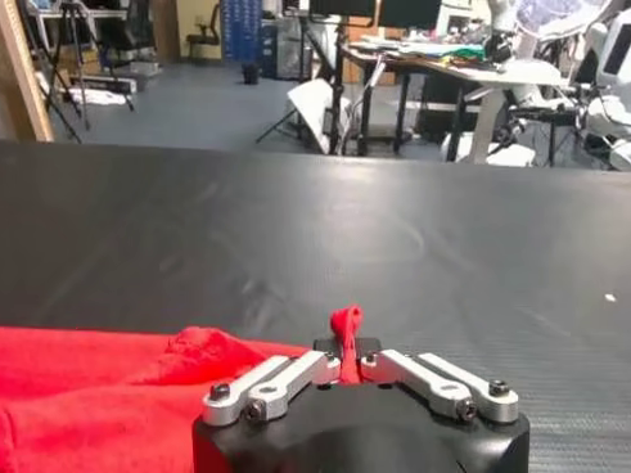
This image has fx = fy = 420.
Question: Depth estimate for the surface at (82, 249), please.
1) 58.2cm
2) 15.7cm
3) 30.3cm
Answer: 3

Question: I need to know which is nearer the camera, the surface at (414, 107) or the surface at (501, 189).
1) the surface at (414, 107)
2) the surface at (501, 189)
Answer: 2

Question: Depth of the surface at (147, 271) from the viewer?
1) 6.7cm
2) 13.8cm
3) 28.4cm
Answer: 3

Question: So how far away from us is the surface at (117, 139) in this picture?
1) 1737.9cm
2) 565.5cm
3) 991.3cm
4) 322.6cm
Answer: 4

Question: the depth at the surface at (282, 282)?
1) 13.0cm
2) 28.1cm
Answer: 2

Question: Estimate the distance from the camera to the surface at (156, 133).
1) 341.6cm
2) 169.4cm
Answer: 1

